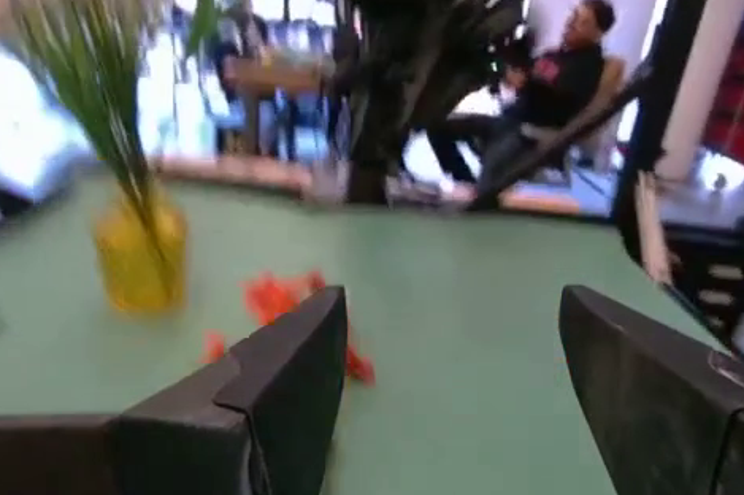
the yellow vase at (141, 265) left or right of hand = Left.
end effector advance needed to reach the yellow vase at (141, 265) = 278 mm.
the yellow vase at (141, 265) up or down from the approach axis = Down.
